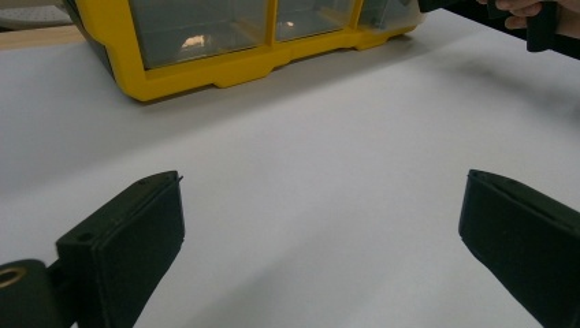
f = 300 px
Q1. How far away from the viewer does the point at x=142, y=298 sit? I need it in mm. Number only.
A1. 67

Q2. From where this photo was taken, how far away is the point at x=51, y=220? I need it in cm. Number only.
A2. 15.5

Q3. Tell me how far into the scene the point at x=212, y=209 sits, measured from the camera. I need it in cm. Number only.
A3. 17.3

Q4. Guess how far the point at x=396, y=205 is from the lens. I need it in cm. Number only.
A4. 19.4

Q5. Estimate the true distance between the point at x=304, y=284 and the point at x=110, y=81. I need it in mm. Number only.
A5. 232

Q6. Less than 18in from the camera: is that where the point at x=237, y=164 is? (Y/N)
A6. Y

